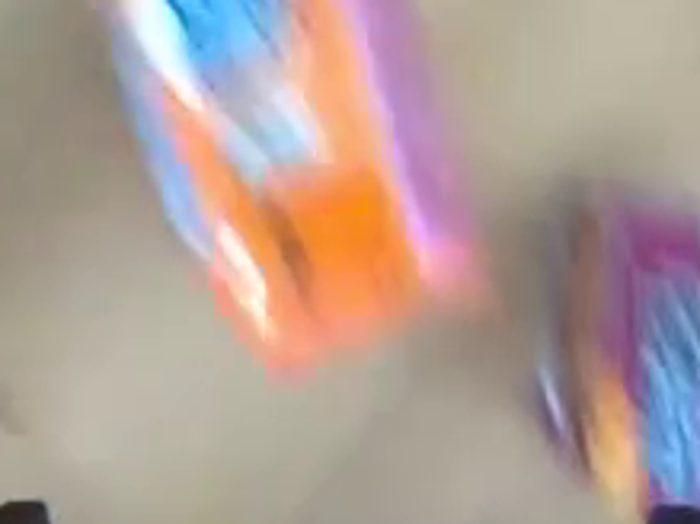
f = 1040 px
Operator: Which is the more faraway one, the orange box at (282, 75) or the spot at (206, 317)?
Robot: the spot at (206, 317)
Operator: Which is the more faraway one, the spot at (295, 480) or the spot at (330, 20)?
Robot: the spot at (295, 480)
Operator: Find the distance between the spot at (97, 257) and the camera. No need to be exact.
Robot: 27 cm
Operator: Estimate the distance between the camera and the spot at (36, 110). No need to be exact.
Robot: 26 cm
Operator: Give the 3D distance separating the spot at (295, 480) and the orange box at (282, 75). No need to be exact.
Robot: 17 cm
